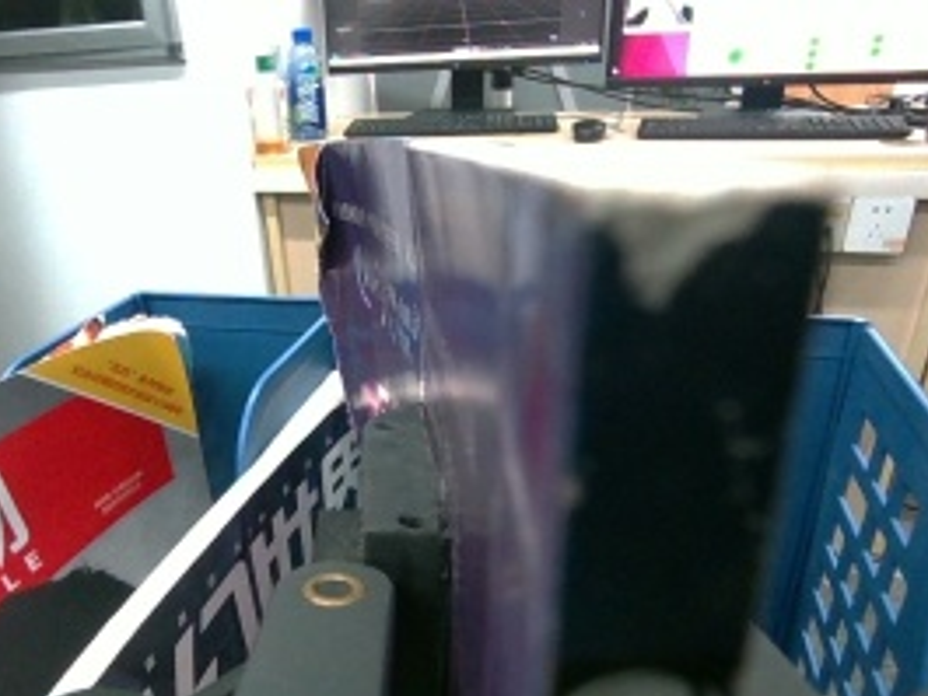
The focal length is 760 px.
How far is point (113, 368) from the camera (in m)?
0.24
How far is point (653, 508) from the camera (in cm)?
4.2
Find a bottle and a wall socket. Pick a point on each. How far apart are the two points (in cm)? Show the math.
Bottle: at (302, 82), depth ~ 148.2 cm
Wall socket: at (880, 222), depth ~ 118.4 cm
Offset in the image plane ~ 100.1 cm
Depth offset = 148.2 - 118.4 = 29.8 cm
Straight-line distance = sqrt(offset in the image plane**2 + depth offset**2) = sqrt(100.1**2 + 29.8**2) = 104.4 cm
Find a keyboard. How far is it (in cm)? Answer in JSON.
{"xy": [453, 120], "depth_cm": 165.1}
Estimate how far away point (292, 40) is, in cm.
145.6
